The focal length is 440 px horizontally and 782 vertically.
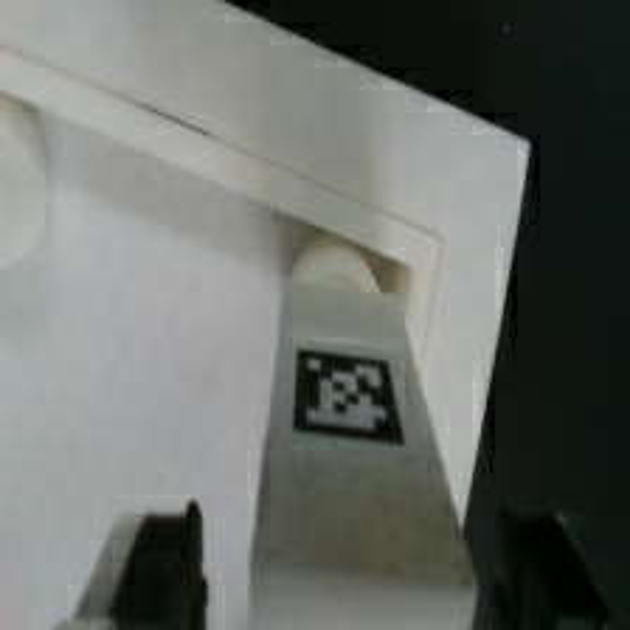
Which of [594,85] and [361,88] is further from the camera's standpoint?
[594,85]

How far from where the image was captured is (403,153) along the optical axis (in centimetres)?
12.6

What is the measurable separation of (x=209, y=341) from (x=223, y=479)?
3.0 cm

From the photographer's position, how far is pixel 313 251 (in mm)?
141

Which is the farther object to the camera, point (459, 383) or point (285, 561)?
point (459, 383)

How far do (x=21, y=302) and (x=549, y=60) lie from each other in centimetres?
18.7

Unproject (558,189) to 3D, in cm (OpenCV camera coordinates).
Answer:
(8.3, -2.4, 15.5)

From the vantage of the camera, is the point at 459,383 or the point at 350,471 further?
the point at 459,383

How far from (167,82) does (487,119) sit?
10.4 centimetres

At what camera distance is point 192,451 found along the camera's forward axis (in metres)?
0.161

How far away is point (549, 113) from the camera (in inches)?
6.01

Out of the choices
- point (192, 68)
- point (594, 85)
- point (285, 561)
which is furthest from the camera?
point (594, 85)

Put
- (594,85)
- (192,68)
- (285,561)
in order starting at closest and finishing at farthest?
(285,561) → (192,68) → (594,85)

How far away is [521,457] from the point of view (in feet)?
0.546

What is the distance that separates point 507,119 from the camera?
152 millimetres

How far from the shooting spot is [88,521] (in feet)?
0.537

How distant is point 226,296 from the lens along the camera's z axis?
0.155m

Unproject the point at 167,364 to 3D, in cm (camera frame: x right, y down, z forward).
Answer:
(-5.4, 1.1, 15.7)

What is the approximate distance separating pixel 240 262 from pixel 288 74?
0.045m

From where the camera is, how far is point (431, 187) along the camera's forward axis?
0.416ft

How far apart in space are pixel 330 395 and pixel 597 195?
122mm

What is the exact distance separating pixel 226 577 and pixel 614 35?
0.174 meters

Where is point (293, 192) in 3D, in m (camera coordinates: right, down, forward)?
(-0.007, -0.019, 0.127)
